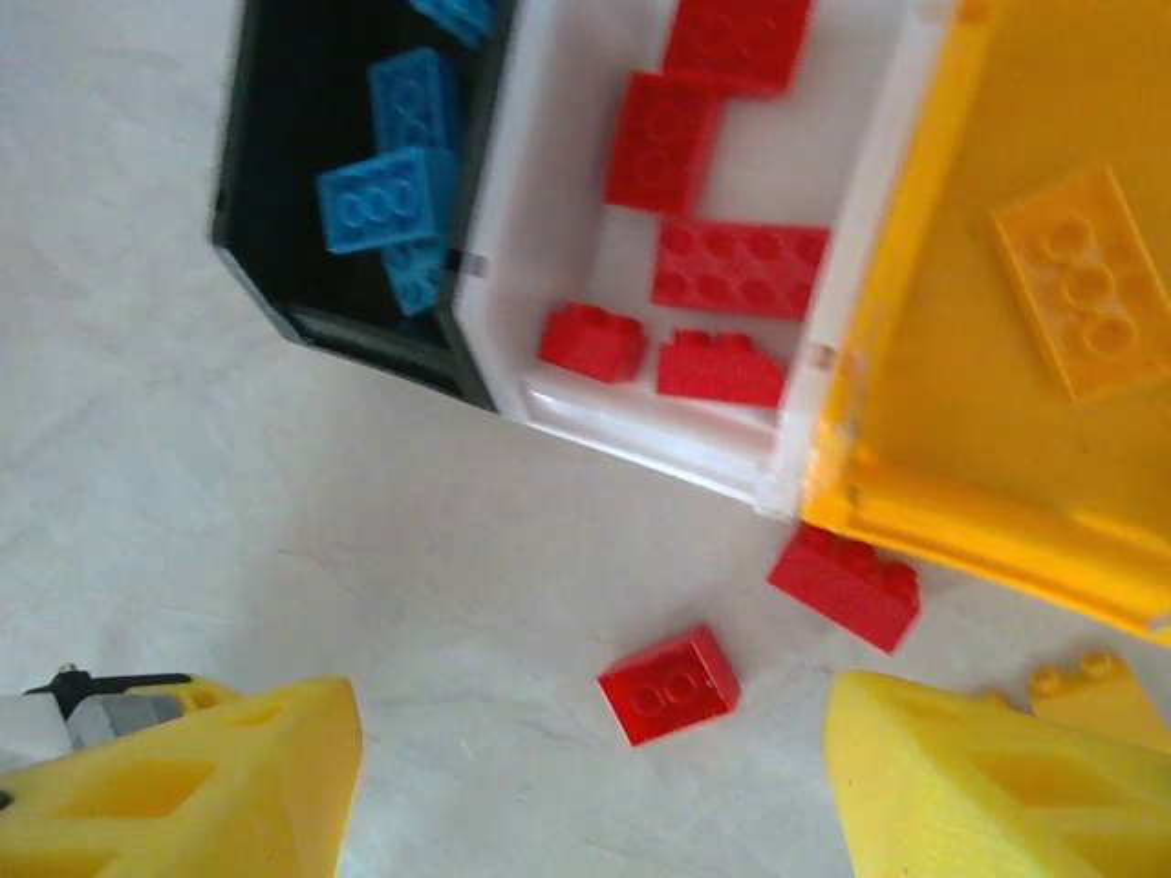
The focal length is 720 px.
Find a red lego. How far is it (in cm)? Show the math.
Position in the image: (677, 685)
Edge pixels: (615, 711), (729, 662)
Apparent span = sqrt((729 - 615)^2 + (711 - 662)^2) = 124 px
Real span ≈ 5.1 cm
Depth = focal length * real span / apparent span = 720 * 5.1 / 124 = 29.6 cm
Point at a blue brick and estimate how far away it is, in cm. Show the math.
Position in the image: (412, 86)
Edge pixels: (373, 106), (455, 99)
Apparent span = sqrt((455 - 373)^2 + (106 - 99)^2) = 82 px
Real span ≈ 3.6 cm
Depth = focal length * real span / apparent span = 720 * 3.6 / 82 = 31.6 cm
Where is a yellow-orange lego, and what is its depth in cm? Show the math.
Position in the image: (1091, 293)
Edge pixels: (1047, 191), (1132, 386)
Apparent span = sqrt((1132 - 1047)^2 + (386 - 191)^2) = 213 px
Real span ≈ 6.4 cm
Depth = focal length * real span / apparent span = 720 * 6.4 / 213 = 21.6 cm
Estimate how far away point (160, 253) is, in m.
0.409
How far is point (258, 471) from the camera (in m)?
0.395
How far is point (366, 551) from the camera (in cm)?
36.9
